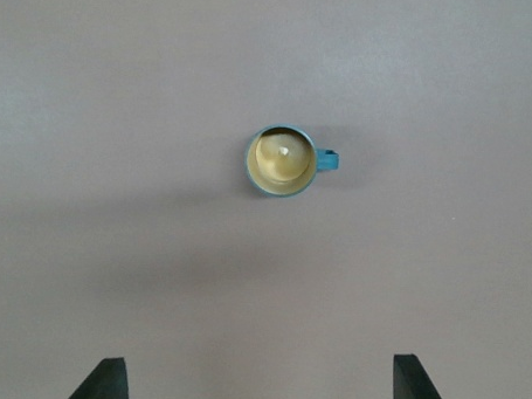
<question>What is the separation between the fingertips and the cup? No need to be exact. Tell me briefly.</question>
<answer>It measures 44 cm.</answer>
